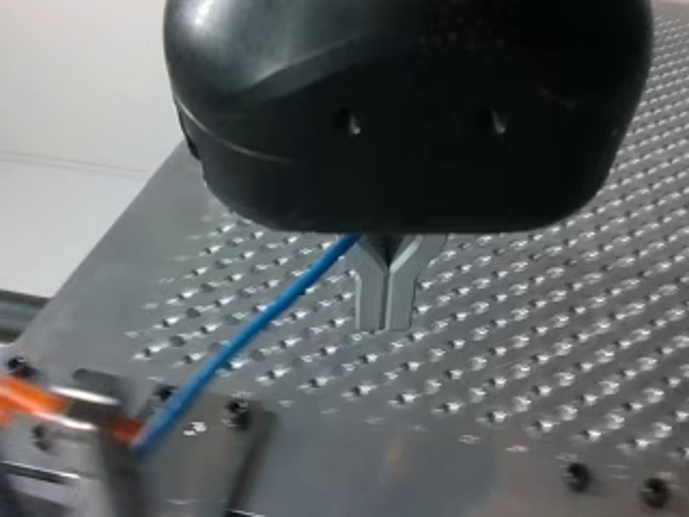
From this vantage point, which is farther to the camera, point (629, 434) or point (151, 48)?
point (151, 48)

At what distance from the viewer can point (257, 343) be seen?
1.026 feet

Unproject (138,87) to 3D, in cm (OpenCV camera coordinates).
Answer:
(-46.5, -38.7, 148.7)

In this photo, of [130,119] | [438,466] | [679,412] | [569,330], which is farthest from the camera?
[130,119]

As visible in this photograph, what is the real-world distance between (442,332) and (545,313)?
2.29 inches

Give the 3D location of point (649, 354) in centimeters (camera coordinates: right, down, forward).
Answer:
(14.8, 4.7, 32.2)

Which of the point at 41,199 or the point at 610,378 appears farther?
the point at 41,199

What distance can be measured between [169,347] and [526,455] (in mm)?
167

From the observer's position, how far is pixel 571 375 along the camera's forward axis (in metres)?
0.309

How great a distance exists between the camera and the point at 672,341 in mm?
331

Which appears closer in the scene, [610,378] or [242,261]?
[610,378]

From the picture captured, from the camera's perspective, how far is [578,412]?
0.958 feet

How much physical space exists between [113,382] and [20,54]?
144.6 cm

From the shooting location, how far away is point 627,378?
31.3 cm

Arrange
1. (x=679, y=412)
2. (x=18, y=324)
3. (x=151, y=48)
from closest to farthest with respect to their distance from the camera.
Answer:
1. (x=679, y=412)
2. (x=18, y=324)
3. (x=151, y=48)

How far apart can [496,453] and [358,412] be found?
0.197ft

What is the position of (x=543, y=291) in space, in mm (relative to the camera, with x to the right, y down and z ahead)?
(107, 18, 355)

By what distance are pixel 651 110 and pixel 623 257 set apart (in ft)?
0.691

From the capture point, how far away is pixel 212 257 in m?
0.362

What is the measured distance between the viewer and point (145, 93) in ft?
4.905

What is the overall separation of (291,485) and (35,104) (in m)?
1.556

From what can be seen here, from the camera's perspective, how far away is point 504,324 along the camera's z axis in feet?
1.098

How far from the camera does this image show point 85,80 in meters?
1.498
